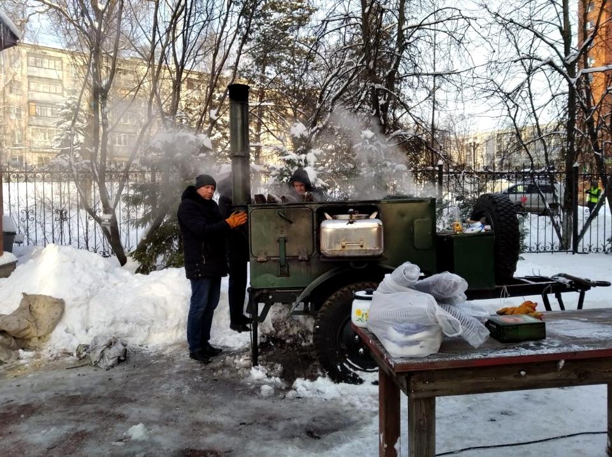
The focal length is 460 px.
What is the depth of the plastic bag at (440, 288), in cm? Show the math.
Endpoints: (414, 284), (467, 287)
True size: about 25.8 cm
Size in the image = sqrt((467 - 414)^2 + (287 - 284)^2) = 53 px
Distance from the camera = focal length * true size / size in the image = 460 * 25.8 / 53 = 223.9 cm
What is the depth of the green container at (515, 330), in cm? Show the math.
Endpoints: (486, 327), (545, 327)
True size: about 27.9 cm
Size in the image = 545 - 486 = 59 px
Distance from the camera = focal length * true size / size in the image = 460 * 27.9 / 59 = 217.5 cm
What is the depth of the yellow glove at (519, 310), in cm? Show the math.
Endpoints: (496, 311), (542, 315)
True size: about 25.5 cm
Size in the image = sqrt((542 - 496)^2 + (315 - 311)^2) = 46 px
Distance from the camera = focal length * true size / size in the image = 460 * 25.5 / 46 = 255.0 cm
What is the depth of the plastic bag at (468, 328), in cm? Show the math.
Endpoints: (447, 304), (477, 347)
True size: about 23.2 cm
Size in the image = sqrt((477 - 447)^2 + (347 - 304)^2) = 52 px
Distance from the camera = focal length * true size / size in the image = 460 * 23.2 / 52 = 205.2 cm
